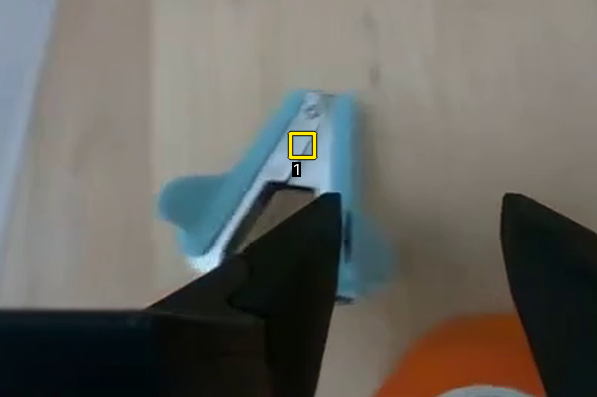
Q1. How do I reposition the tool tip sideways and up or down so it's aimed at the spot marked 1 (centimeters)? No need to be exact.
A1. left by 3, up by 1

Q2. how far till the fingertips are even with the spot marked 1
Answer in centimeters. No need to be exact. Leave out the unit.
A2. 2

